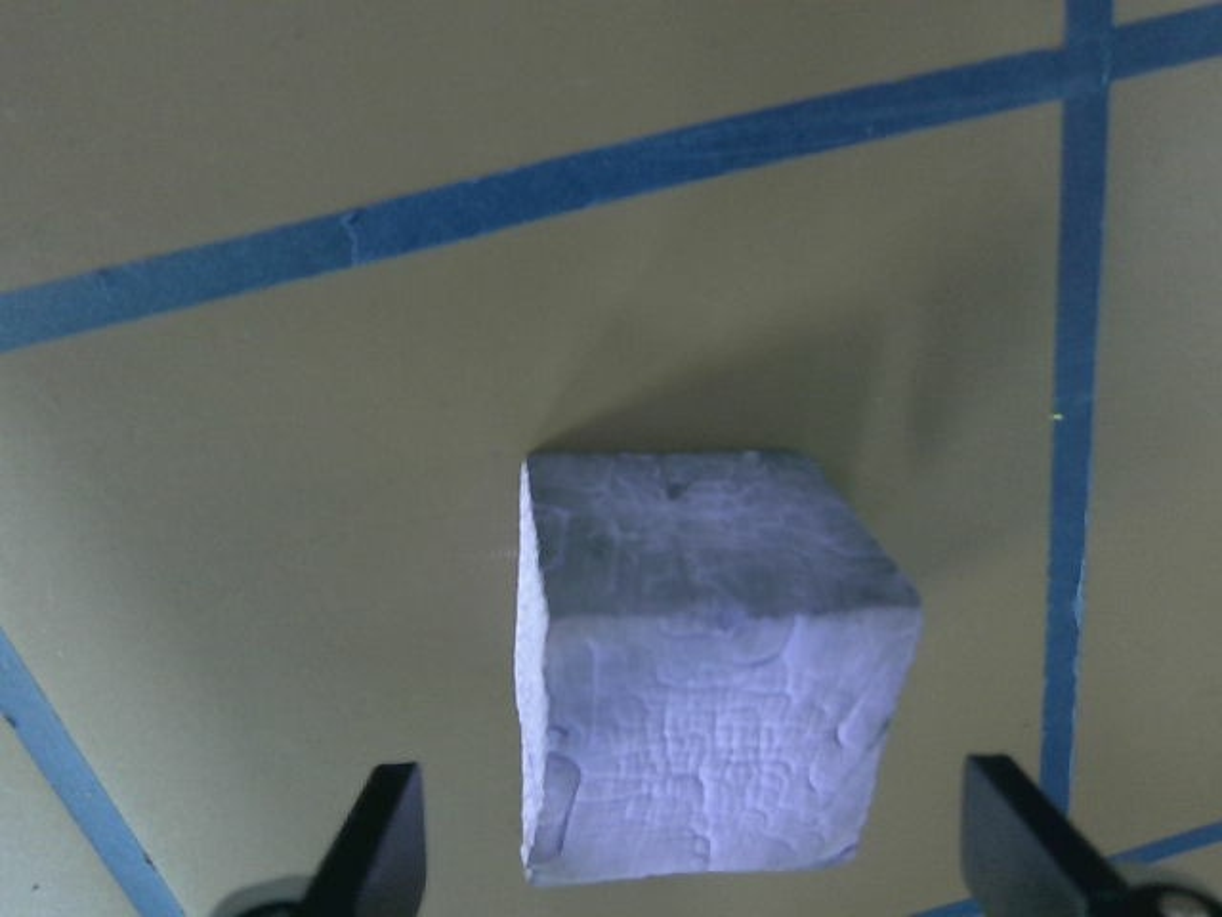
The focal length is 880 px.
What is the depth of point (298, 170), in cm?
15.6
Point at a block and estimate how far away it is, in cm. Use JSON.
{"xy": [697, 660], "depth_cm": 13.9}
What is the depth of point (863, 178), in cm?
17.3
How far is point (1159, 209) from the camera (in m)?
0.186
